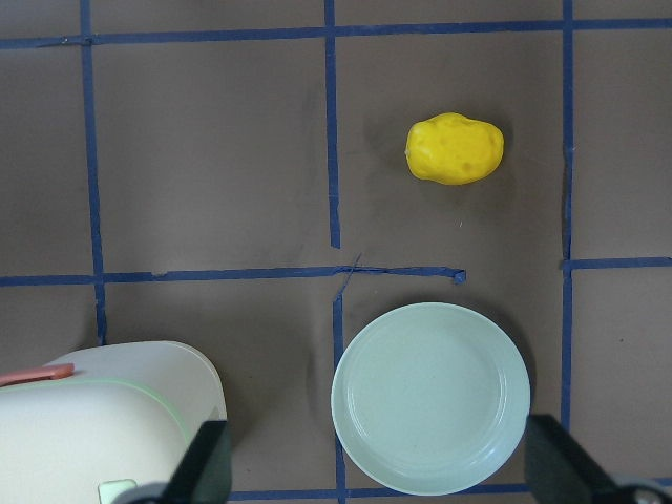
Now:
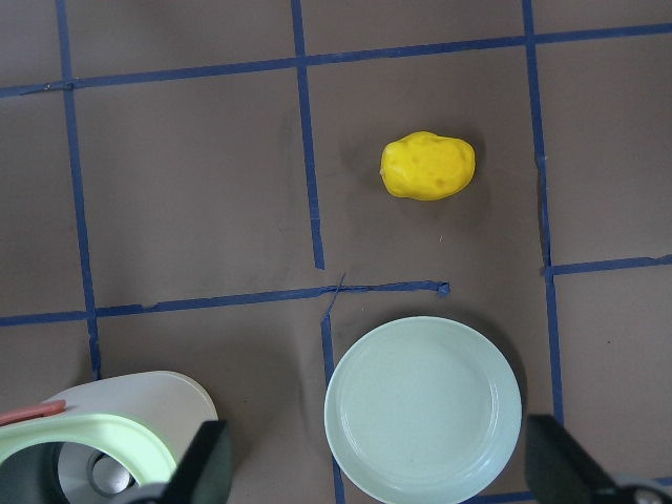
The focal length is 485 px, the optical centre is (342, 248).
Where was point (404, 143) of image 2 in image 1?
[433, 123]
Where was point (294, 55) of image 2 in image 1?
[323, 24]
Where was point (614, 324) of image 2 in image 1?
[629, 323]
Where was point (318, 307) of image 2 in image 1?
[331, 286]
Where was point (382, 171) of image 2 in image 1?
[407, 151]
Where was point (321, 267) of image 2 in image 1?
[337, 246]
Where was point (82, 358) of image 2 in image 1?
[87, 323]
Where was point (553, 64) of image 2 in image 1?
[590, 52]
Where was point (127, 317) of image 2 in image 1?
[136, 284]
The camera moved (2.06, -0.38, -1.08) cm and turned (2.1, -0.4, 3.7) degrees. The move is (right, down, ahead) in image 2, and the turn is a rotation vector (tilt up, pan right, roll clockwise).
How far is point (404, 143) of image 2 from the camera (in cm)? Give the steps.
Same point in image 1: (433, 123)
Lens distortion: small
With the camera's turn undone = (433, 123) rotated by (-2.1, 0.4, -3.7) degrees = (428, 136)
Parallax in x = 428 - 404 = 24 px
Pixels from centre = 428 - 342 = 86 px
Depth = (focal length × move right - pixels from centre × move ahead) / parallax = (485 × 2.06 - 86 × (-1.08)) / 24 = (999.1 - (-92.88)) / 24 = 1091.98 / 24 = 45.5 cm
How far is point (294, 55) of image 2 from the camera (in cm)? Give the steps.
Same point in image 1: (323, 24)
Lens distortion: small
With the camera's turn undone = (323, 24) rotated by (-2.1, 0.4, -3.7) degrees = (313, 47)
Parallax in x = 313 - 294 = 19 px
Pixels from centre = 313 - 342 = -29 px
Depth = (focal length × move right - pixels from centre × move ahead) / parallax = (485 × 2.06 - (-29) × (-1.08)) / 19 = (999.1 - 31.32) / 19 = 967.78 / 19 = 50.9 cm
